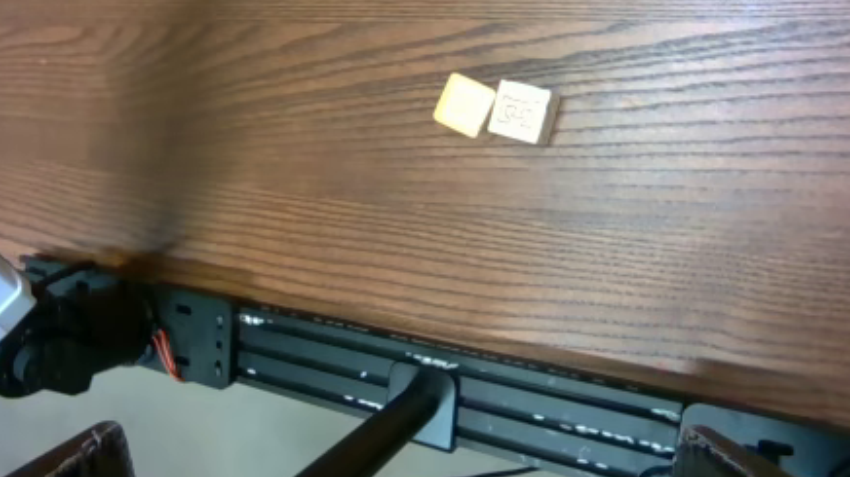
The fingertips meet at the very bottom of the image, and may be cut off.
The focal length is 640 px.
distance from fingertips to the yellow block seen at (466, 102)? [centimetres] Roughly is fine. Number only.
30
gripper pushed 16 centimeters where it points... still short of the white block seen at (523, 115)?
Yes
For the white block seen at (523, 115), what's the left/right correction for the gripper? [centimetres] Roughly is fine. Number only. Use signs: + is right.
7
